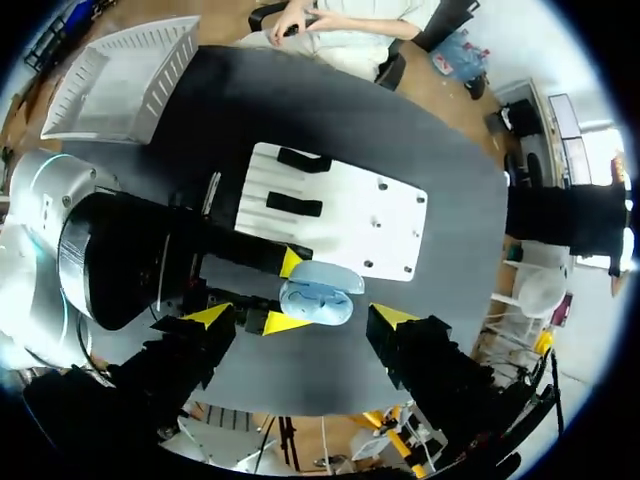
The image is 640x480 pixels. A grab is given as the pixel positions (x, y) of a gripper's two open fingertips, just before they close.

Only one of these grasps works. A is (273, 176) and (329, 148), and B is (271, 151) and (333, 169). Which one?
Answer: B

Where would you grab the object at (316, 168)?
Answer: [[298, 177], [305, 150]]

